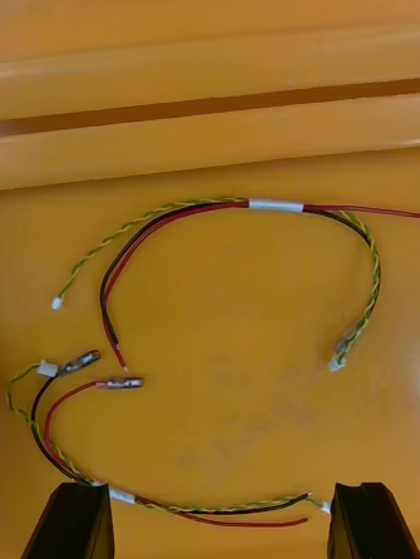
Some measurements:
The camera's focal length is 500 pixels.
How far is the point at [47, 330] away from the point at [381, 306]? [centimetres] About 15.7 cm
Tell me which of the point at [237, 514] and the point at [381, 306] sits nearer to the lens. The point at [381, 306]
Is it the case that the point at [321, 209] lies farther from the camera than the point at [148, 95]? Yes
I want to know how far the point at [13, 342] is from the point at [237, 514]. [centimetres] About 15.4 cm
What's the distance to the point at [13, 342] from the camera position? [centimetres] About 23.6 cm
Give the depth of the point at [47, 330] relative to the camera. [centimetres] About 23.3 cm
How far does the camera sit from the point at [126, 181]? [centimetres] About 20.8 cm
